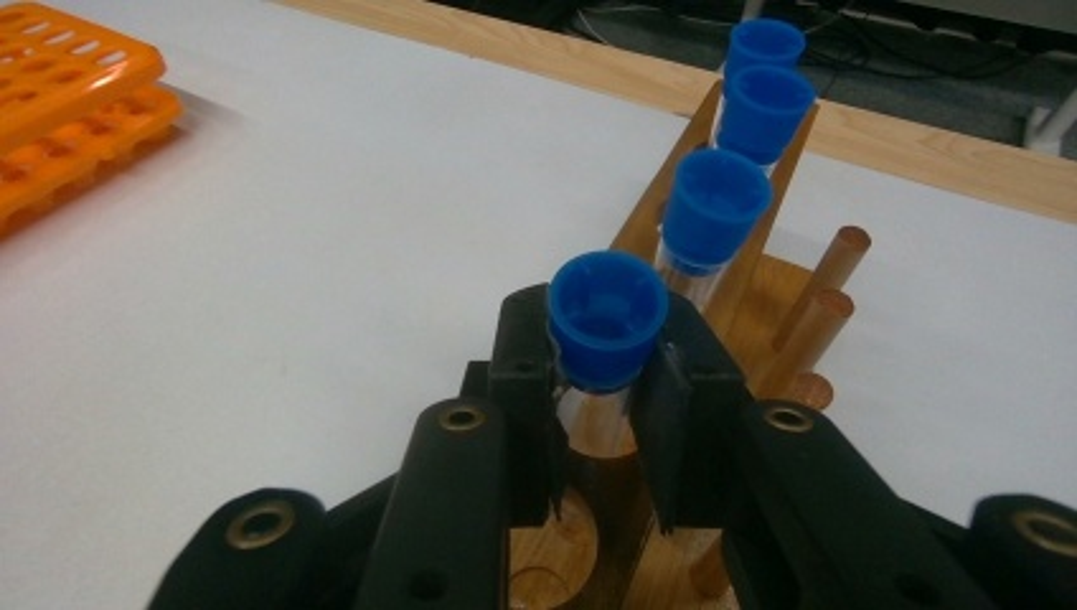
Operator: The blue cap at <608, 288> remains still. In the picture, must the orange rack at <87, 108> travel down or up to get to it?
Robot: Down.
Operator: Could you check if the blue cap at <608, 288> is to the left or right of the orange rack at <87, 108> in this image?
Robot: Right.
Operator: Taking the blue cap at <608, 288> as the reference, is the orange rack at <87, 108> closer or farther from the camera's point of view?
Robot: Farther.
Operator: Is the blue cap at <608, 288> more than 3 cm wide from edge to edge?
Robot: No.
